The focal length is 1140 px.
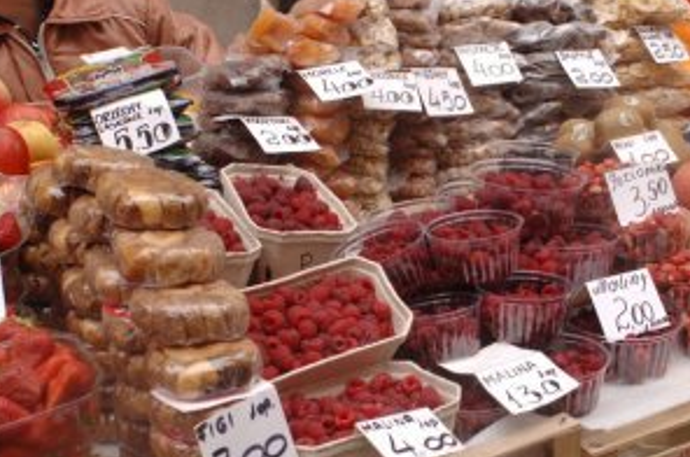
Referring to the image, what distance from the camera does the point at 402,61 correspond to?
2551mm

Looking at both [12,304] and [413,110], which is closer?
[12,304]

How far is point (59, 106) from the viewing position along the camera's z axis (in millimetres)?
2158

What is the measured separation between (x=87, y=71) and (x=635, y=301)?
42.9 inches

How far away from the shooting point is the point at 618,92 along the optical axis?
9.42 ft

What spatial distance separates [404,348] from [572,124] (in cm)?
96

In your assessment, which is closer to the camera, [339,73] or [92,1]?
[339,73]

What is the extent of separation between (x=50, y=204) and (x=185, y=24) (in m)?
1.68

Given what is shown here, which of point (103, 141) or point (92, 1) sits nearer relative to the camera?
point (103, 141)

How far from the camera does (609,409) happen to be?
1.80 m

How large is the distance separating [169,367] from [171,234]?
196 mm

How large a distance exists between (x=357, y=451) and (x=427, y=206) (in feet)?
2.45

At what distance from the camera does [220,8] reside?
5.35 metres

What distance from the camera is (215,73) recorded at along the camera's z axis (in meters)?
2.30

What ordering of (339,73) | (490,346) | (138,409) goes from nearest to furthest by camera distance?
(138,409), (490,346), (339,73)

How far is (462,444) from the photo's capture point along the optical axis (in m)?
1.66

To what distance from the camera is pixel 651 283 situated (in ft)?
6.49

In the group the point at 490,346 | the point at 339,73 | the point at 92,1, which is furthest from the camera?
the point at 92,1

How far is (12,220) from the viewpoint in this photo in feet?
6.25

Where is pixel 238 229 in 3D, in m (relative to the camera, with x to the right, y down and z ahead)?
(-0.17, 0.00, 1.90)

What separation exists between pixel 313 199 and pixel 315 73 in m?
0.32

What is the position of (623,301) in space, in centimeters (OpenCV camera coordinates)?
(47, 12, 192)

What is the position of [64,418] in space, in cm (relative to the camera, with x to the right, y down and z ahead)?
(-36, 24, 149)
